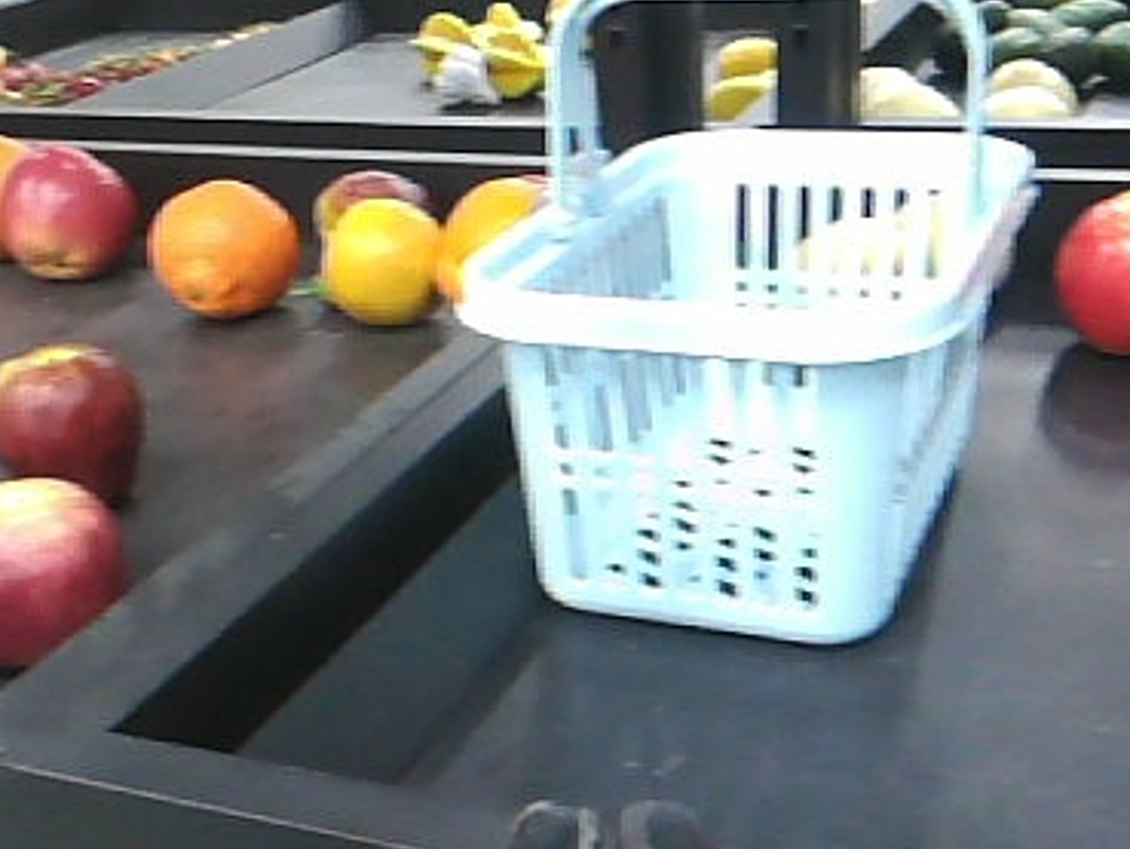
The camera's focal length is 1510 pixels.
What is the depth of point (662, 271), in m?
0.790
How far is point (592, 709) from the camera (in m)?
0.599
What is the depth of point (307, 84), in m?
1.763
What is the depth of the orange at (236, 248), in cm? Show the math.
Real size ≈ 9.8 cm
Opposite edges: (148, 248), (298, 248)
Size in the image = 298 - 148 = 150 px
Distance from the camera = focal length × real size / size in the image = 1510 × 9.8 / 150 = 98.7 cm
